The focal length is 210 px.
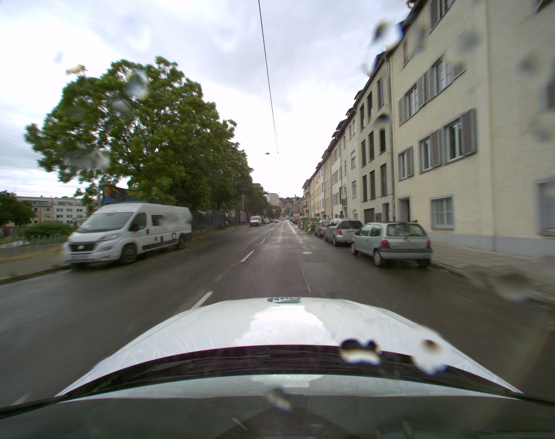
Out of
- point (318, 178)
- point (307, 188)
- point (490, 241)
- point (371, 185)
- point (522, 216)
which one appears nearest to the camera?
point (522, 216)

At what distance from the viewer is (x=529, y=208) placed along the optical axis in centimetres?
650

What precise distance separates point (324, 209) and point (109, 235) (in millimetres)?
37550

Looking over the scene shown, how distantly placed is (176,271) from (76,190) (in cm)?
1511

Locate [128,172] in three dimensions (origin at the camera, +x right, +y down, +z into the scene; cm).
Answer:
(-882, -262, 1197)

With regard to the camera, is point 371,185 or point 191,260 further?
point 371,185

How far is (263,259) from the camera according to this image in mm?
8101

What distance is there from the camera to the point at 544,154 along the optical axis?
6.09m

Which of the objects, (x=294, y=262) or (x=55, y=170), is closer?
(x=294, y=262)

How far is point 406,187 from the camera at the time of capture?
514 inches

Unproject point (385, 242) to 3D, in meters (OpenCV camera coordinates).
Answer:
(3.17, 0.72, 6.33)

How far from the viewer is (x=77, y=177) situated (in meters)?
12.8

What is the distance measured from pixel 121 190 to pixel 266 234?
1140cm

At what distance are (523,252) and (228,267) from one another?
31.2 feet

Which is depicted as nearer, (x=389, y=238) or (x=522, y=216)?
(x=389, y=238)

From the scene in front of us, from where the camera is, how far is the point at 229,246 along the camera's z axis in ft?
39.1

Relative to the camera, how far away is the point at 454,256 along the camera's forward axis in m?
7.19

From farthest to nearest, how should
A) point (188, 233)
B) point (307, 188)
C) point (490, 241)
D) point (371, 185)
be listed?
point (307, 188), point (371, 185), point (188, 233), point (490, 241)

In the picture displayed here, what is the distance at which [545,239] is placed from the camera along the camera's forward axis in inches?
240

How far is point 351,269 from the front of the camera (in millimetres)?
6352

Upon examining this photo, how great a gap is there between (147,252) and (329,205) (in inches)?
1215

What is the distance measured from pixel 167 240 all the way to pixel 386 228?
9.90 m

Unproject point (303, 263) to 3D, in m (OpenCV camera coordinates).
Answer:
(0.81, 1.58, 7.41)
